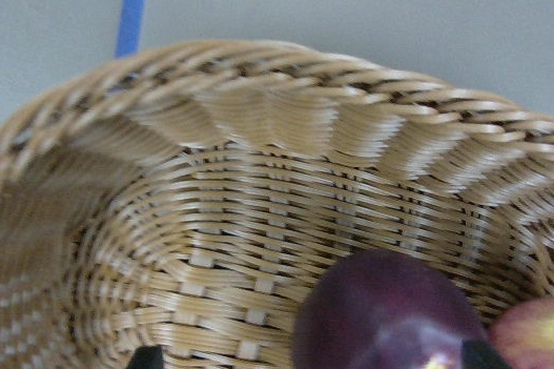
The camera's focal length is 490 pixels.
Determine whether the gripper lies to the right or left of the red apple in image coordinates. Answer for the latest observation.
left
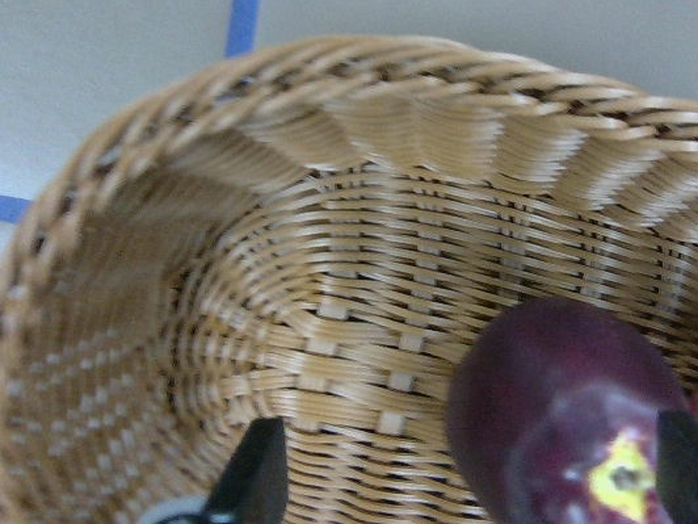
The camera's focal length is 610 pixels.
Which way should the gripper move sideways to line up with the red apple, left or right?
right
